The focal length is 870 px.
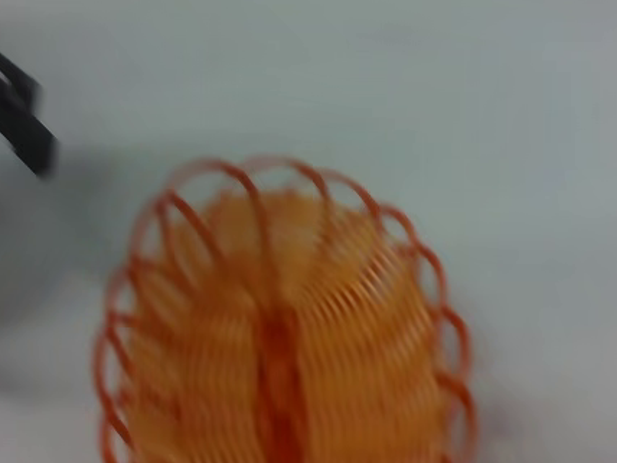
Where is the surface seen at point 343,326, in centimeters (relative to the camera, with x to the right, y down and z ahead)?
(1.4, 3.8, 34.7)

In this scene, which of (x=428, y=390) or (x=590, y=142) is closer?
(x=428, y=390)

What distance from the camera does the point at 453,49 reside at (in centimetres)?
51.2

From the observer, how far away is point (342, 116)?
0.465 meters

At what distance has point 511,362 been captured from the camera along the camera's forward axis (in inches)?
13.91

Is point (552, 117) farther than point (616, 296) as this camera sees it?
Yes

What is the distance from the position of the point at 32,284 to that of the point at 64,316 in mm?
24

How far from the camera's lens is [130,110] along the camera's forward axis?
462 mm

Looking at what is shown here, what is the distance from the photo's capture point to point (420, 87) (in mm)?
485

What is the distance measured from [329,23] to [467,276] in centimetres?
21.2

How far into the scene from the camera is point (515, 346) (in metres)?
0.359

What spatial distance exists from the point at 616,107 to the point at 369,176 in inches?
5.79

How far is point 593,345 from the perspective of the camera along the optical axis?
14.22 inches

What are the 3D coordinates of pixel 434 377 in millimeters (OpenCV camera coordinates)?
(44, 50, 306)

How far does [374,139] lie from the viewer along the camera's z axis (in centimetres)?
45.2

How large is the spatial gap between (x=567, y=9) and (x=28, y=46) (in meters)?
0.326

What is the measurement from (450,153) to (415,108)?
4.0cm

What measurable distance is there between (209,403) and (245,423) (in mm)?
15

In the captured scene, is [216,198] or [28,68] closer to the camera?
[216,198]

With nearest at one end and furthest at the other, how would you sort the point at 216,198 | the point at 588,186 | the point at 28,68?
the point at 216,198 < the point at 588,186 < the point at 28,68

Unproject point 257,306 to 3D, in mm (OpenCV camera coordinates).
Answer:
(-21, 31, 355)

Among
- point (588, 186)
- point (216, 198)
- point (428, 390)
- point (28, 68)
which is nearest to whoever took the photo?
point (428, 390)

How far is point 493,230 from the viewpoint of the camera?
407 millimetres
